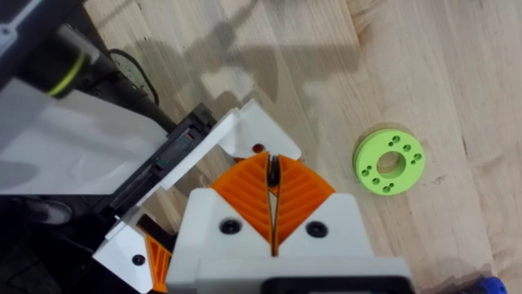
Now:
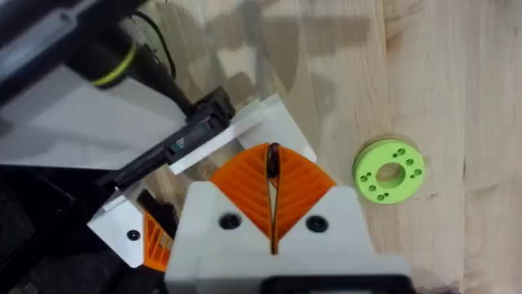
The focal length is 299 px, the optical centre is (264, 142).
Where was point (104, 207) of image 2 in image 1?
[106, 236]
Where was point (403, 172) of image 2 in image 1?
[403, 159]
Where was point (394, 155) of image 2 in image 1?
[390, 144]
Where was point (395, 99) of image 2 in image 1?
[379, 89]
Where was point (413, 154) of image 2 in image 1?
[408, 140]
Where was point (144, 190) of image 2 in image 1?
[144, 215]
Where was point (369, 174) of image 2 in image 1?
[369, 167]
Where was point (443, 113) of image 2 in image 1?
[429, 94]
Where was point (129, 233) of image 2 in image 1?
[134, 258]
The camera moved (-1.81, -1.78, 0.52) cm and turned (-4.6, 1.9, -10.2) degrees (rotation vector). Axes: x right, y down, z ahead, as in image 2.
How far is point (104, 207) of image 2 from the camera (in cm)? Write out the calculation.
Match in image 1: (106, 236)
Lens distortion: small
Corrected for the turn = (106, 236) rotated by (4.6, -1.9, 10.2) degrees = (84, 182)
Parallax in y = 182 - 207 = -25 px
Pixels from centre = 182 - 142 = 40 px
Depth = (focal length * move down - pixels from centre * move ahead) / parallax = (299 * (-1.78) - 40 * 0.52) / (-25) = (-532.22 - 20.8) / (-25) = -553.02 / (-25) = 22.1 cm
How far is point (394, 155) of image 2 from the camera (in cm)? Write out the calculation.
Match in image 1: (390, 144)
Lens distortion: small
Corrected for the turn = (390, 144) rotated by (4.6, -1.9, 10.2) degrees = (378, 141)
Parallax in x = 378 - 394 = -16 px
Pixels from centre = 378 - 264 = 114 px
Depth = (focal length * move right - pixels from centre * move ahead) / parallax = (299 * (-1.81) - 114 * 0.52) / (-16) = (-541.19 - 59.28) / (-16) = -600.47 / (-16) = 37.5 cm
